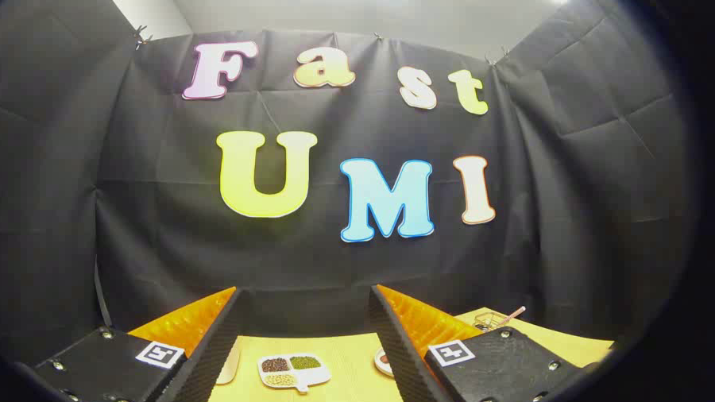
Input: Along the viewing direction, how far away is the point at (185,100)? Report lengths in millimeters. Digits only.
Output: 682
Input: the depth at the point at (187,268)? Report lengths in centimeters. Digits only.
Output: 62.9
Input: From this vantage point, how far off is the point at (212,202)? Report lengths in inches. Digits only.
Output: 26.6
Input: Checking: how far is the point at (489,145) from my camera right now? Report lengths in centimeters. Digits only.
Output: 101.2
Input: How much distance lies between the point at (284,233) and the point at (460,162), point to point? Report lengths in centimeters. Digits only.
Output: 70.3
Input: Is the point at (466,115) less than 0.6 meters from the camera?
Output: No
